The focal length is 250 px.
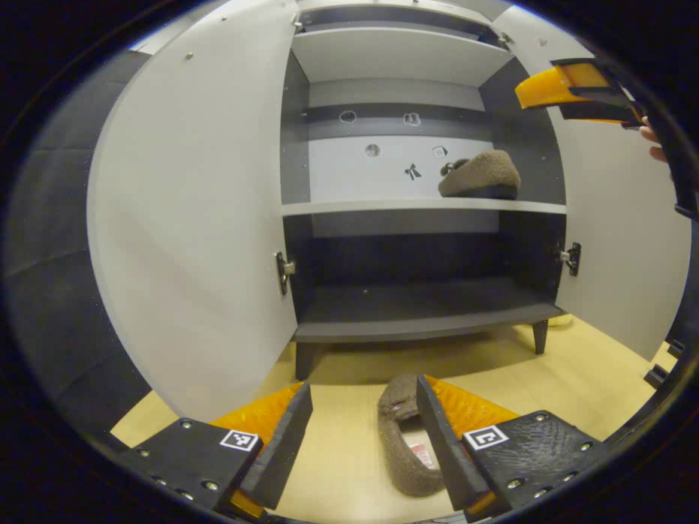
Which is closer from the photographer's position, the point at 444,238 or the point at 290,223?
the point at 290,223

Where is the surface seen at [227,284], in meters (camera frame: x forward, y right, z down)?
(0.180, -0.101, 0.021)

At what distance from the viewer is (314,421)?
0.239 metres

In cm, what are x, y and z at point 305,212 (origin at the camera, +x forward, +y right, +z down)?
(28.6, -5.5, -7.0)

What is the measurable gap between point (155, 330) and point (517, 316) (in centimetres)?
43.0

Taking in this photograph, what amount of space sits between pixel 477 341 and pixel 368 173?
0.488 m

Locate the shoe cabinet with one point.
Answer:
(399,57)

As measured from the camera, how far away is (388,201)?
278 mm

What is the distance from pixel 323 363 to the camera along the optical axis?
360mm

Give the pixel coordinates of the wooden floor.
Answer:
[572,380]

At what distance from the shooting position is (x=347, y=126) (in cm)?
51.1

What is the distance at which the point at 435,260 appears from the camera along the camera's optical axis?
0.508 metres

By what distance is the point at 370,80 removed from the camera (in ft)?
1.525

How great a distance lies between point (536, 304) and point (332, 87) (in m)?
0.730

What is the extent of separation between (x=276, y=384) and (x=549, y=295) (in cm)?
51.9

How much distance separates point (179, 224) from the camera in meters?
0.124

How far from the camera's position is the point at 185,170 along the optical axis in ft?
0.402

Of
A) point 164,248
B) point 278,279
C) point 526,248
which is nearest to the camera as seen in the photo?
point 164,248

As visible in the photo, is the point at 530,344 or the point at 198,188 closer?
the point at 198,188
